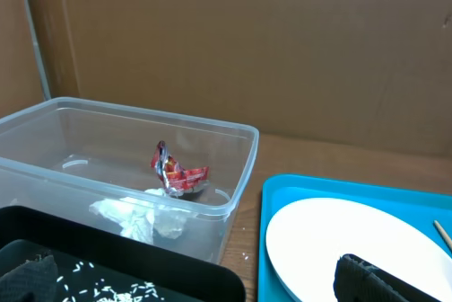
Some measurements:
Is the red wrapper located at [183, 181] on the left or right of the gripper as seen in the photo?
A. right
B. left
B

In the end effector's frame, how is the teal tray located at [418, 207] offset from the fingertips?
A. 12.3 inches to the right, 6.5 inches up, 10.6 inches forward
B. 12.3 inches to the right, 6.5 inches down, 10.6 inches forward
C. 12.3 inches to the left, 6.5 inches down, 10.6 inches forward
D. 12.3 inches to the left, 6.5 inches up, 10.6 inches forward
B

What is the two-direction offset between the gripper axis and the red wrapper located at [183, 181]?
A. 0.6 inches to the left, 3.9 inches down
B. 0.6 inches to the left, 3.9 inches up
A

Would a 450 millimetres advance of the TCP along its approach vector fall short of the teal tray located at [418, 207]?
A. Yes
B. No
B

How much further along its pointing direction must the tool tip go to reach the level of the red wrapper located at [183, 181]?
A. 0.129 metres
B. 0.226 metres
B

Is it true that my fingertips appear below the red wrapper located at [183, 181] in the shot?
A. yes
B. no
A

